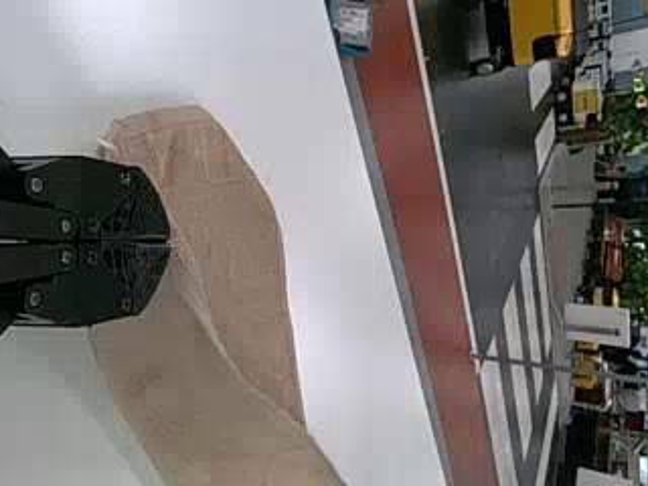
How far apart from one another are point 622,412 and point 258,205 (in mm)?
10995

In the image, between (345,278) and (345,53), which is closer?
(345,278)

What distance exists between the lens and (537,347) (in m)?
6.126

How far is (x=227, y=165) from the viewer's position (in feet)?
1.332

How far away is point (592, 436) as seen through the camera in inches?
313.18

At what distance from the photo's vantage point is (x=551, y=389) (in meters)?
6.920

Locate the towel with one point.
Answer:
(229, 223)

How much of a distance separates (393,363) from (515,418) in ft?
16.606

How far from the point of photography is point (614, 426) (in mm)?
8636

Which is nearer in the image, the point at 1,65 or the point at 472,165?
the point at 1,65

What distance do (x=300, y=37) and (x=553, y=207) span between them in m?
7.299

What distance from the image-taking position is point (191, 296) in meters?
0.363

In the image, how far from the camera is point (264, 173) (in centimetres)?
46.6

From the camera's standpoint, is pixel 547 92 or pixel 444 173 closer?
pixel 444 173

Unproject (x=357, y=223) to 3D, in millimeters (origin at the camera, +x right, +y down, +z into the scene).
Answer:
(47, -27, 620)

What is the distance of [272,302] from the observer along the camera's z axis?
453mm

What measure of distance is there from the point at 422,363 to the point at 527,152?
4.045m

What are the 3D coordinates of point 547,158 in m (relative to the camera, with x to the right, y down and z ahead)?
(3.575, -1.345, 7.035)
